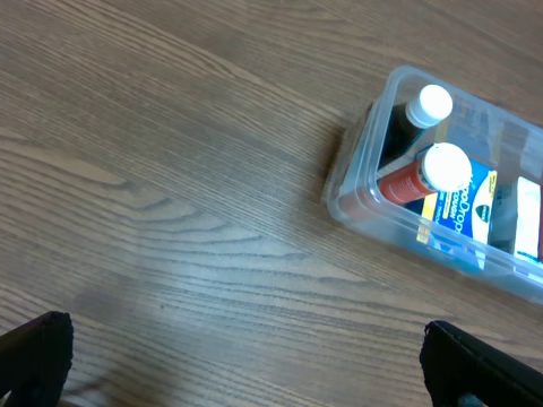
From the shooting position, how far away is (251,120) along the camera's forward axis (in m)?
0.374

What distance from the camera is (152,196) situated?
1.074 feet

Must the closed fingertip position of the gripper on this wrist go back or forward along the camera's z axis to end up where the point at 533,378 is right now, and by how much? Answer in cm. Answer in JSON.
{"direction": "back", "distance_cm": 2.7}

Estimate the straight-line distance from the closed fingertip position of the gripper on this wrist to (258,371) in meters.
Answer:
0.254

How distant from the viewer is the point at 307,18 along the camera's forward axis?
16.71 inches

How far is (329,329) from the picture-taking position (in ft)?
1.147

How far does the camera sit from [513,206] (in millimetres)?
399

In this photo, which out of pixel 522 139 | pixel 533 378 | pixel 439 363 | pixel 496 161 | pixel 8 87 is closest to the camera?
pixel 533 378

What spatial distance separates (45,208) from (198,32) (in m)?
0.231

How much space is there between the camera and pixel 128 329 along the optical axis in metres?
0.298

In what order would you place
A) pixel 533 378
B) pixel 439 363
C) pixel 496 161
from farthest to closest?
pixel 496 161 > pixel 439 363 > pixel 533 378

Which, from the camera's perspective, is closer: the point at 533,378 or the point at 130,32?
the point at 533,378

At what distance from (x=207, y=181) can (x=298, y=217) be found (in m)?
0.095

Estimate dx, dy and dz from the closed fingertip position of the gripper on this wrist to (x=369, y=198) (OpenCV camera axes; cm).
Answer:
(8.2, -3.8, 19.6)

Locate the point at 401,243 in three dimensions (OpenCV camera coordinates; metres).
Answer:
(0.126, 0.040, 0.370)

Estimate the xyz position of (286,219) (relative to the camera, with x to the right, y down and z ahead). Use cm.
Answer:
(1.4, 1.6, 36.1)

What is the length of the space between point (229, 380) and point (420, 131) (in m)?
0.266

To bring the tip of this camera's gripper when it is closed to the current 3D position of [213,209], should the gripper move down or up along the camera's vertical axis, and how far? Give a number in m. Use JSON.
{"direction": "up", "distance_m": 0.028}

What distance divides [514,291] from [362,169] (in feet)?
0.778

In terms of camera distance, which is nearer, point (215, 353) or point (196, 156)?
point (215, 353)

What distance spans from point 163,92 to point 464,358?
1.116ft

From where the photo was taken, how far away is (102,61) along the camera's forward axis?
34.1cm

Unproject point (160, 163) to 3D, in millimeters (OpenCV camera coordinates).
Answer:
(-104, -37, 336)

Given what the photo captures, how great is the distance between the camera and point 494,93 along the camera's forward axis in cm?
48.7

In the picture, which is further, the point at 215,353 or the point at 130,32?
the point at 130,32

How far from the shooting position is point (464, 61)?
484 mm

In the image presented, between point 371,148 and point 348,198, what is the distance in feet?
0.168
